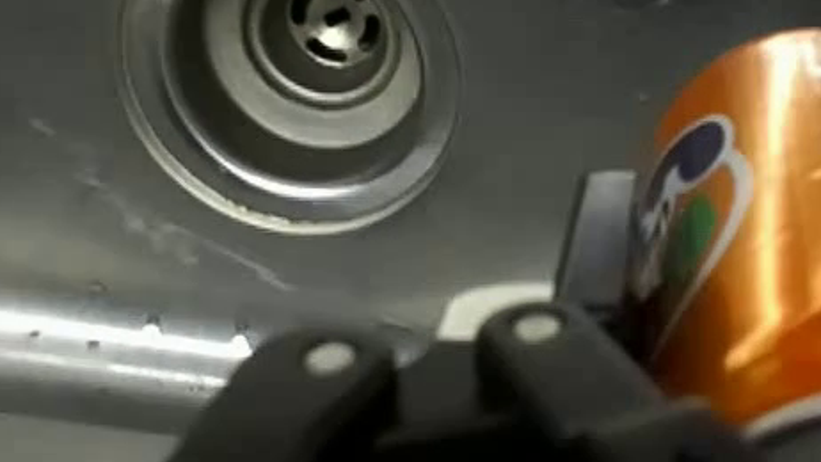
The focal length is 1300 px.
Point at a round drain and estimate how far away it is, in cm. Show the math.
Pixel: (285, 29)
Edge pixels: (123, 69), (455, 69)
Size in pixels = 455 - 123 = 332 px
Physical size: about 10.9 cm
Distance from the camera = focal length * physical size / size in pixels = 1300 * 10.9 / 332 = 42.7 cm
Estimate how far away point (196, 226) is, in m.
0.442
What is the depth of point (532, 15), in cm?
39.7
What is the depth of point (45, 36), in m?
0.415
